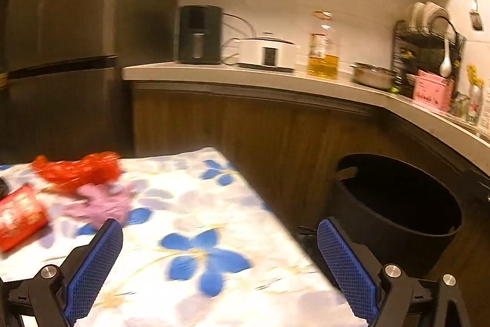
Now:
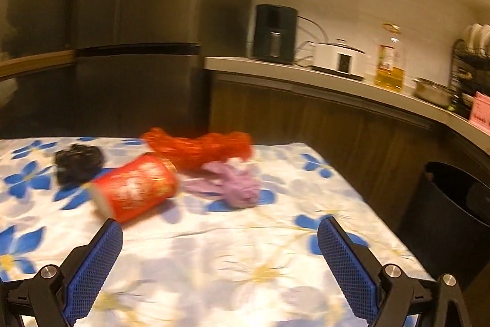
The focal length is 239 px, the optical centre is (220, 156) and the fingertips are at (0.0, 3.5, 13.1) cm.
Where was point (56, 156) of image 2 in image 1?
out of view
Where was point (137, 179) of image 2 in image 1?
[11, 210]
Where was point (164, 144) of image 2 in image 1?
[47, 171]
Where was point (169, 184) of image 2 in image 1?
[38, 212]
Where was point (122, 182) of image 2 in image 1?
out of view
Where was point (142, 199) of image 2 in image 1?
[16, 227]
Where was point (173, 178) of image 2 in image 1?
[41, 206]
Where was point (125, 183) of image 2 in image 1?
[1, 215]
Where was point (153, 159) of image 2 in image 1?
[27, 189]
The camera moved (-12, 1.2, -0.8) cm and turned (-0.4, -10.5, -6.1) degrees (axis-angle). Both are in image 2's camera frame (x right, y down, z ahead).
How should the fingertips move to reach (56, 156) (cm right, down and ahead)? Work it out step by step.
In image 1: out of view, so can't triangulate
Depth ≈ 27.1 cm
Right of the camera ≈ -22.5 cm
Down from the camera ≈ -0.1 cm
Offset = (right, down, depth) - fingertips = (-22.5, -0.1, 27.1) - (0.0, 3.5, 13.1) = (-22.5, -3.6, 14.0) cm
Between the fingers? no
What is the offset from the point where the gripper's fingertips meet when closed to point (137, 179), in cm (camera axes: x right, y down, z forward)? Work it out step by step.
In image 1: (11, 210)
Lens distortion: too large to triangulate
Depth ≈ 23.9 cm
Right of the camera ≈ -8.6 cm
Down from the camera ≈ 2.4 cm
Offset = (right, down, depth) - fingertips = (-8.6, 2.4, 23.9) - (0.0, 3.5, 13.1) = (-8.6, -1.1, 10.8) cm
Between the fingers? no
